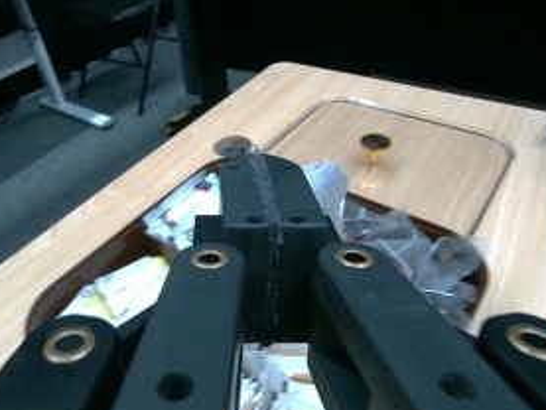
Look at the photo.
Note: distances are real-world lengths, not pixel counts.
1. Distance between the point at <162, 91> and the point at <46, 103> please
They're about 0.58 metres apart.
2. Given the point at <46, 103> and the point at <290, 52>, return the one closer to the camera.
It looks like the point at <290, 52> is nearer.
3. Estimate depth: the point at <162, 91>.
Roughly 2.11 metres from the viewpoint.
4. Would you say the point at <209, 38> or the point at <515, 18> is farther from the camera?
The point at <209, 38>, it's more distant.
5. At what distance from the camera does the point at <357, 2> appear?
Maybe 1.23 metres.
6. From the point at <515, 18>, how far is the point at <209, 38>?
Looks like 0.95 metres.
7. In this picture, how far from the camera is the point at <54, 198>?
Maybe 1.51 metres.
